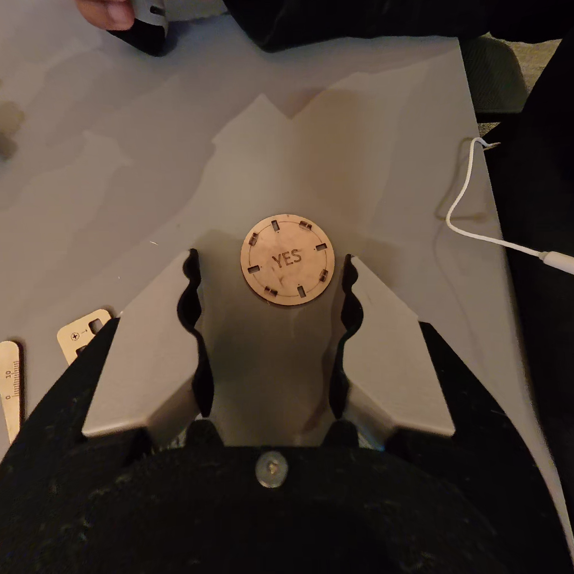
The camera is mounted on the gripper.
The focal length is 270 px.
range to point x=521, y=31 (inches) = 8.7
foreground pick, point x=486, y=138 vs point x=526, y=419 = point x=526, y=419
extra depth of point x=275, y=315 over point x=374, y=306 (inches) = 2.0
